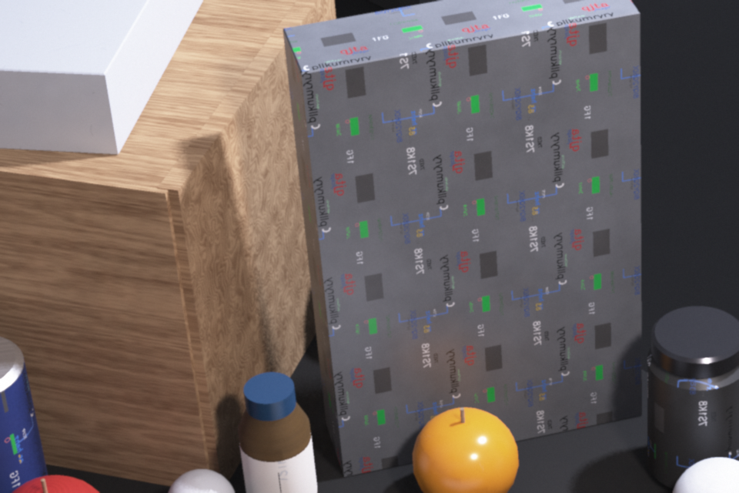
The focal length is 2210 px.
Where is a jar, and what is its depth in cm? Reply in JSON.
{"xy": [692, 390], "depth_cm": 128.8}
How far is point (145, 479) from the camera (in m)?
1.39
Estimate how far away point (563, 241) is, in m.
1.31
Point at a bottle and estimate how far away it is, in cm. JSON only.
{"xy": [275, 438], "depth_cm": 130.0}
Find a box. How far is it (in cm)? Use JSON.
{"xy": [471, 216], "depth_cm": 129.0}
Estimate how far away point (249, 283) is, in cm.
137.1
